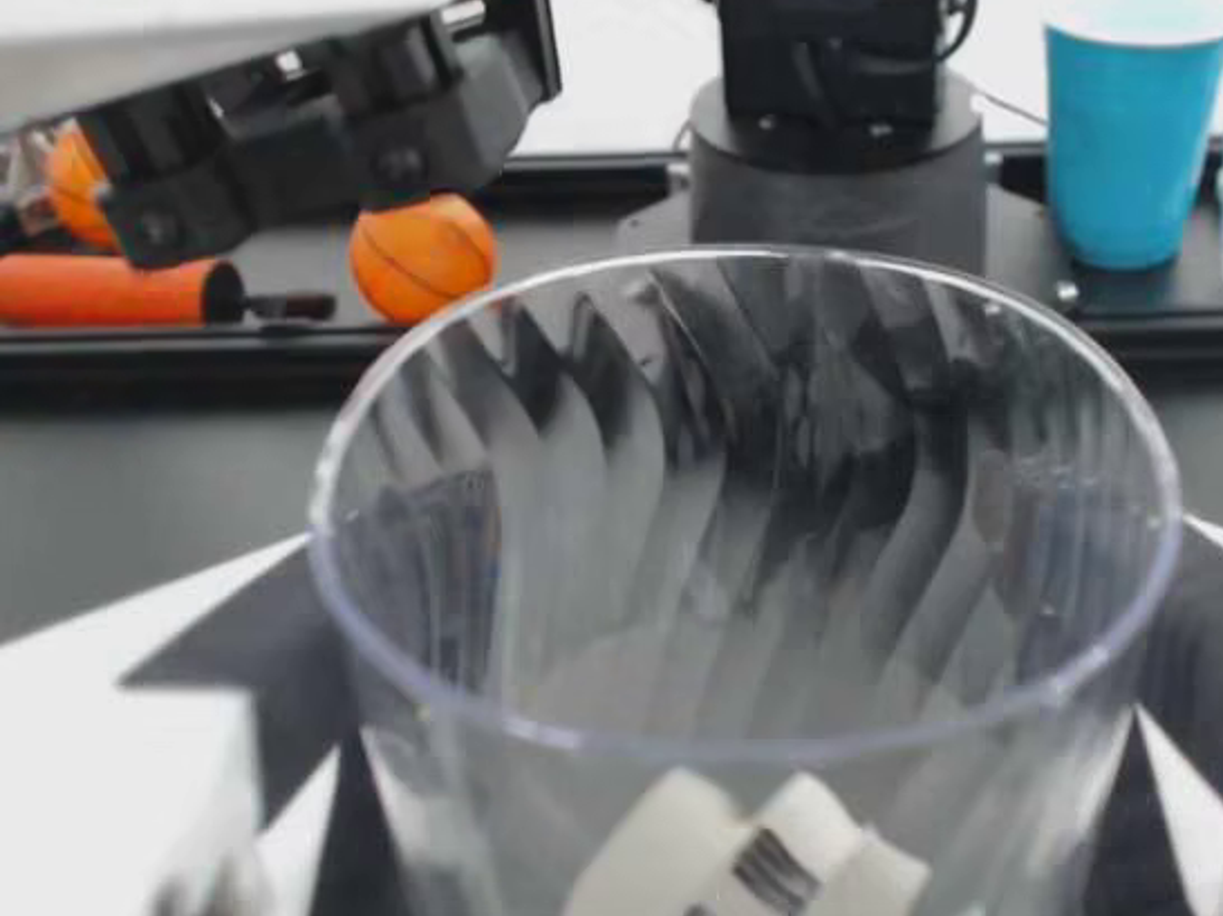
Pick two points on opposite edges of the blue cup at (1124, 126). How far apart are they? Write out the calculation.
Actual size ≈ 7.1 cm
Opposite edges: (1048, 108), (1205, 145)
Size in pixels = √((1205 − 1048)² + (145 − 108)²) = 161 px
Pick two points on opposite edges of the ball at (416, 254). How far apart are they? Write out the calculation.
Actual size ≈ 6.3 cm
Opposite edges: (357, 284), (485, 220)
Size in pixels = √((485 − 357)² + (284 − 220)²) = 143 px
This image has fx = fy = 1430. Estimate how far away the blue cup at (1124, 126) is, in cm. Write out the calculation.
Depth = focal length × actual size ÷ size in pixels = 1430 × 7.1 ÷ 161 = 63.1 cm
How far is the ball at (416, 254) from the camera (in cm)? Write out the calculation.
Depth = focal length × actual size ÷ size in pixels = 1430 × 6.3 ÷ 143 = 63.0 cm
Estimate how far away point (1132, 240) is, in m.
0.650
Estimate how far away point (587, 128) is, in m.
0.800
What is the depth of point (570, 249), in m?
0.700
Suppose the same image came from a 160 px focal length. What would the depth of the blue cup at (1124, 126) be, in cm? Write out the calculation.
Depth = focal length × actual size ÷ size in pixels = 160 × 7.1 ÷ 161 = 7.1 cm
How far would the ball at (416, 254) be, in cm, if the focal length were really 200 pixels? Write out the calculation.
Depth = focal length × actual size ÷ size in pixels = 200 × 6.3 ÷ 143 = 8.8 cm
